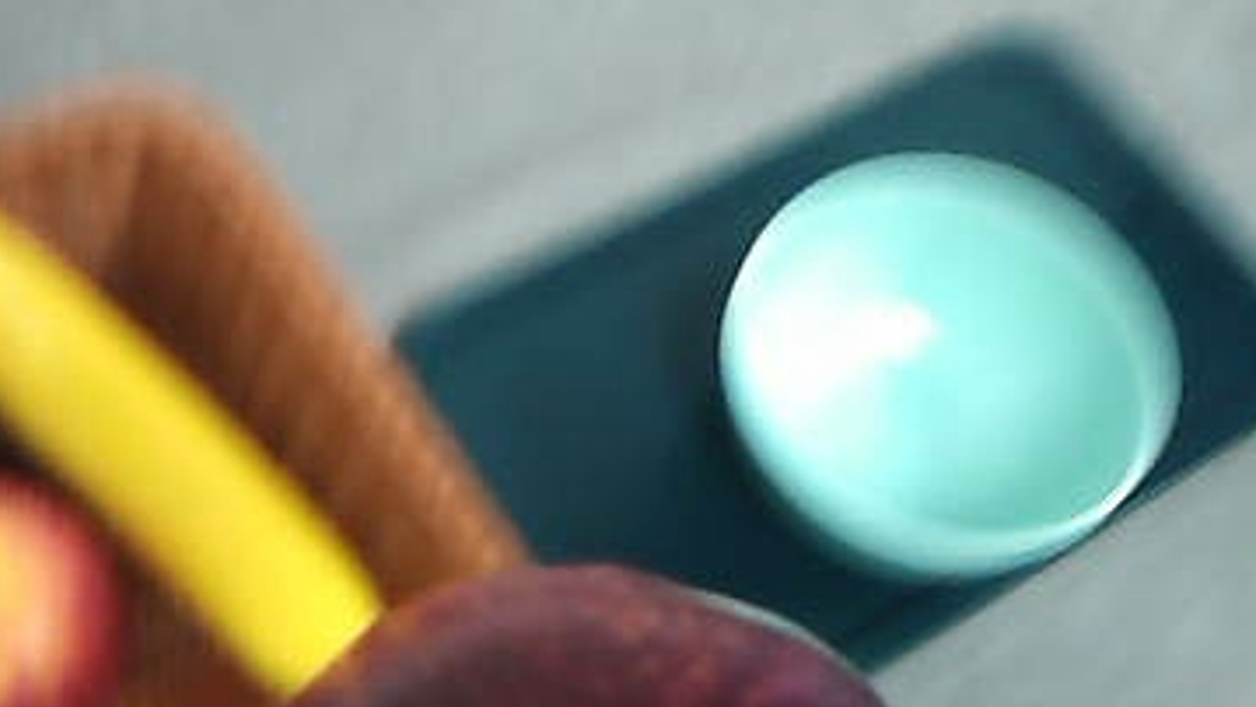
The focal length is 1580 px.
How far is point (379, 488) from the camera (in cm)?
40.7
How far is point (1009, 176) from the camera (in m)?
0.531
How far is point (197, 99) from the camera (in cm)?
51.6
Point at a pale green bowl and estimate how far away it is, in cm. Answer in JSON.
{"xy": [953, 355], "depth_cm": 49.1}
